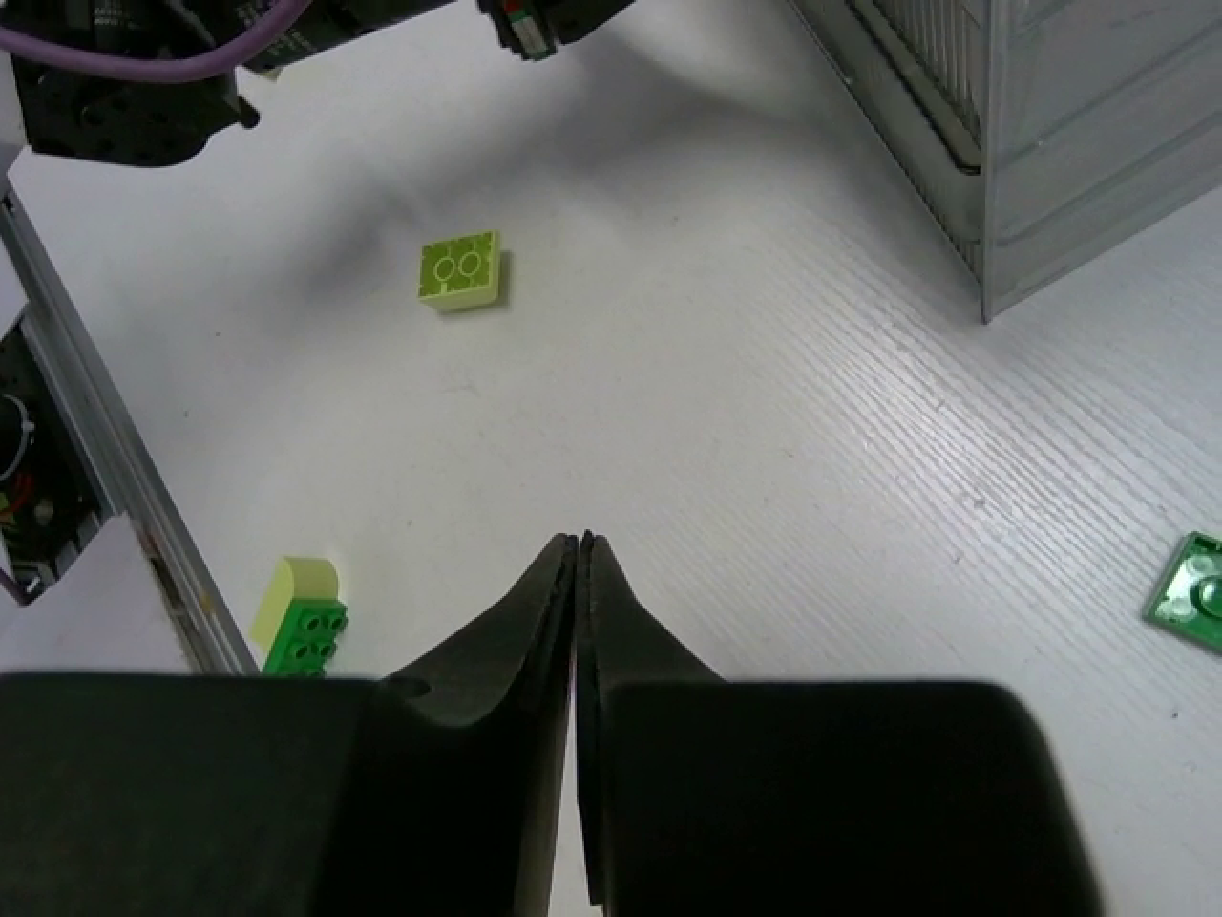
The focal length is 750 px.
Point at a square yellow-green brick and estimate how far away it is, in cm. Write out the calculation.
Pixel: (461, 268)
Endpoints: (459, 237), (459, 310)
Size in pixels = 310 - 237 = 73 px
Real size ≈ 3.7 cm
Depth = focal length * real size / size in pixels = 750 * 3.7 / 73 = 38.0 cm
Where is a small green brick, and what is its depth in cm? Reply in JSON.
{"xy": [302, 648], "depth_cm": 39.5}
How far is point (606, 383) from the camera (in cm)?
36.2
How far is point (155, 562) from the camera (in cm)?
48.9
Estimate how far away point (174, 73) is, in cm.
27.7
